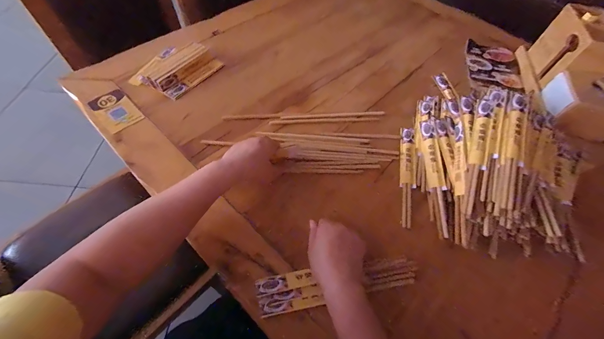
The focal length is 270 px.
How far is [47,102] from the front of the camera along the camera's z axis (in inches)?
68.88

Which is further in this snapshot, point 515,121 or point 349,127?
point 349,127

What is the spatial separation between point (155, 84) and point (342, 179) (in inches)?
18.81

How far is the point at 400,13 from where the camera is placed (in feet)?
3.06

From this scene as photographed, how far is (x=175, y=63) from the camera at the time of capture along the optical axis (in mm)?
665

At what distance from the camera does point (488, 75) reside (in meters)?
0.76

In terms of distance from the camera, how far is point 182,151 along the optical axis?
1.799 ft

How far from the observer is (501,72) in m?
0.77

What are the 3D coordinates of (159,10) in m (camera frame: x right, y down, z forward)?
(-0.577, -0.649, 1.102)

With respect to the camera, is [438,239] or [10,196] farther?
[10,196]

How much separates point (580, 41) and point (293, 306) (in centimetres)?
83.4

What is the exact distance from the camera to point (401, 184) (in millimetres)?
528

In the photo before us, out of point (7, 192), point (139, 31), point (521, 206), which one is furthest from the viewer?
point (7, 192)

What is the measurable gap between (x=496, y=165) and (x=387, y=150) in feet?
0.64

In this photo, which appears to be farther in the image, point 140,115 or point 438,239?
point 140,115

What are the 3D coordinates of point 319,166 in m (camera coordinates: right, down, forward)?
(0.035, -0.006, 0.538)

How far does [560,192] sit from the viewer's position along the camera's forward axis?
473 millimetres

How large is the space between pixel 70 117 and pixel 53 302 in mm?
2159

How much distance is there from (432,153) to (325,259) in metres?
0.30

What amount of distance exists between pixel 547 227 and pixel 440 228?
0.16 meters

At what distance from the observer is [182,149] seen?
551 millimetres

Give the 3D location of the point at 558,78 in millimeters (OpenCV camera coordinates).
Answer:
(589, -210, 622)

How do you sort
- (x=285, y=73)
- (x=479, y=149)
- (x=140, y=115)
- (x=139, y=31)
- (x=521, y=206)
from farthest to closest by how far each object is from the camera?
(x=139, y=31)
(x=285, y=73)
(x=140, y=115)
(x=479, y=149)
(x=521, y=206)
